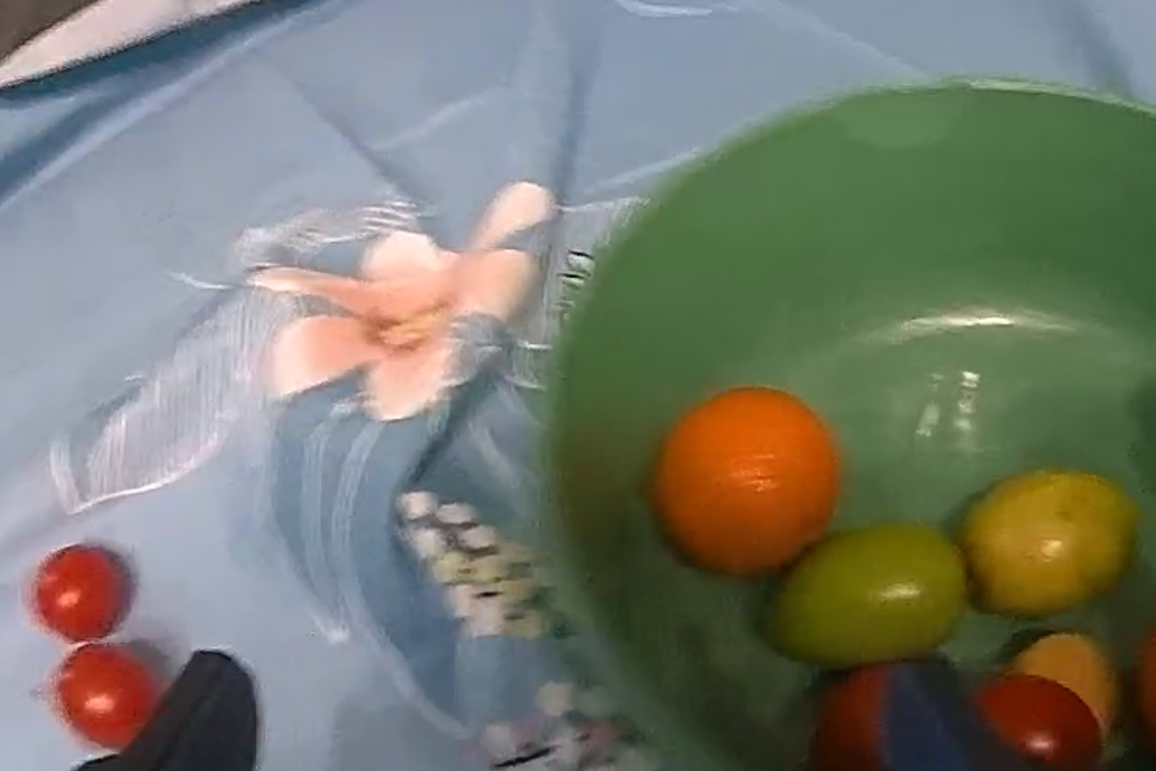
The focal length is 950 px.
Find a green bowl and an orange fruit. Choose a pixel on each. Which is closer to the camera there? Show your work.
Green bowl: pixel (987, 280), depth ~ 25.3 cm
Orange fruit: pixel (747, 469), depth ~ 21.1 cm
Compare the depths: 21.1 < 25.3
Closer: orange fruit
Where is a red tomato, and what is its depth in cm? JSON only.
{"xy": [83, 588], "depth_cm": 24.8}
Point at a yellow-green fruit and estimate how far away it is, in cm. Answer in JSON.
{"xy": [1048, 539], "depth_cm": 19.1}
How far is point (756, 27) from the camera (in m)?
0.40
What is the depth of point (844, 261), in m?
0.25
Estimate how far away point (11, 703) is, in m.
0.25
